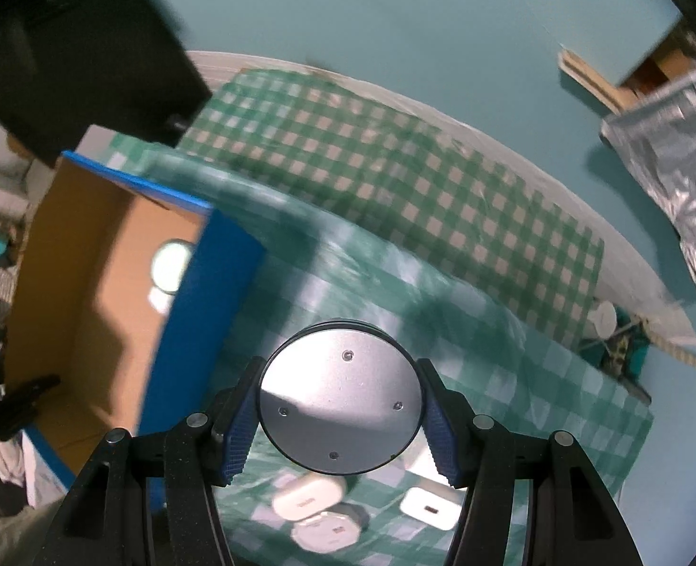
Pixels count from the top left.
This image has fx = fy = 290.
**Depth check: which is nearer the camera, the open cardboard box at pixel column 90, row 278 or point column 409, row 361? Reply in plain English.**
Point column 409, row 361, I think.

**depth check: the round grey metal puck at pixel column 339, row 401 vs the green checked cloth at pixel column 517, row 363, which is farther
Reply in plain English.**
The green checked cloth is the more distant one.

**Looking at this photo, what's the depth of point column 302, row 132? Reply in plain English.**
That's 64.6cm.

